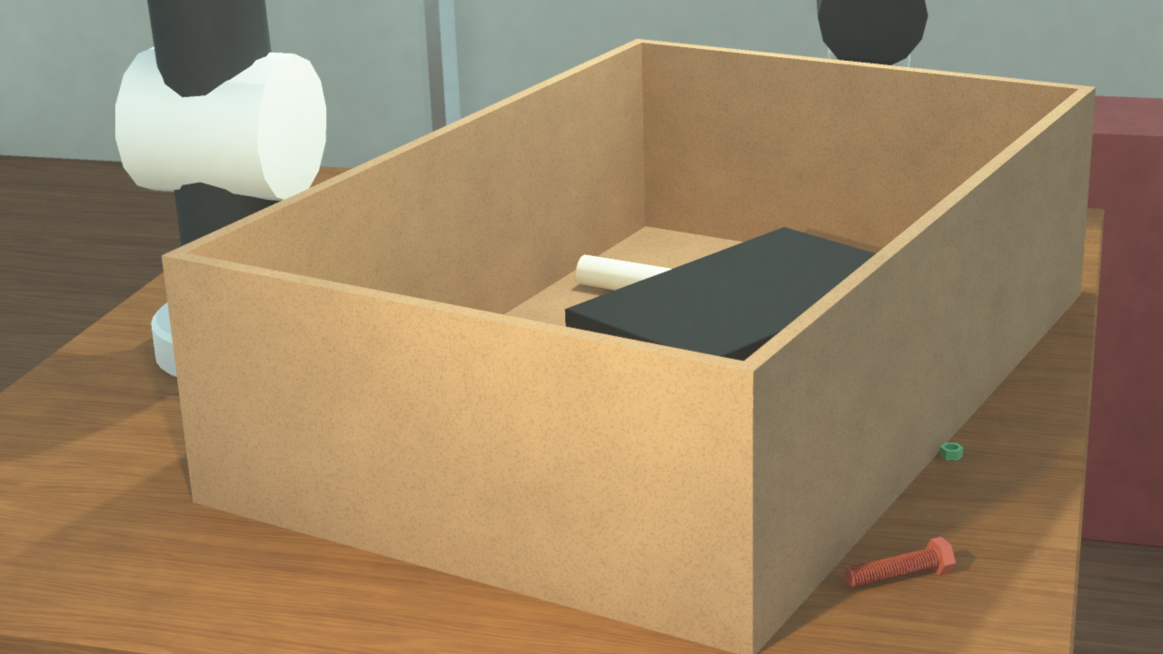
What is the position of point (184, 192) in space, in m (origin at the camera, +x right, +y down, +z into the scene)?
(-0.288, -0.098, 1.359)

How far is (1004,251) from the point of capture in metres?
1.29

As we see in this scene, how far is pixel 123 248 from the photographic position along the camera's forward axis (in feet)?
14.35

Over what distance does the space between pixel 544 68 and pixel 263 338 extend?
139.18 inches

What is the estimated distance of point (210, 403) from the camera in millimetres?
1168

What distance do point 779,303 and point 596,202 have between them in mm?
285

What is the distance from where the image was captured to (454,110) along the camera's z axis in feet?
15.09

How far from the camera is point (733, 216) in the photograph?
1618 millimetres

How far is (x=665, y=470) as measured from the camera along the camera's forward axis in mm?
1002

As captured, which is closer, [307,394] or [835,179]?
[307,394]

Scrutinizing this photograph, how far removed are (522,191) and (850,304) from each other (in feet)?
1.56

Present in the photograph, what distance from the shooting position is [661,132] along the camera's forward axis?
1.63 meters

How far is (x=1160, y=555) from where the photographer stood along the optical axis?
289.0 cm

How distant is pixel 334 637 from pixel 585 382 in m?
0.21

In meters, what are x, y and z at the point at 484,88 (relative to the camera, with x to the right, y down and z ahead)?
(-0.241, -0.595, 4.661)

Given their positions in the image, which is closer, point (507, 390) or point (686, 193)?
point (507, 390)

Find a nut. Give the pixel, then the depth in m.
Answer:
(951,451), 1.225 m

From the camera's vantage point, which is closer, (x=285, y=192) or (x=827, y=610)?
(x=827, y=610)
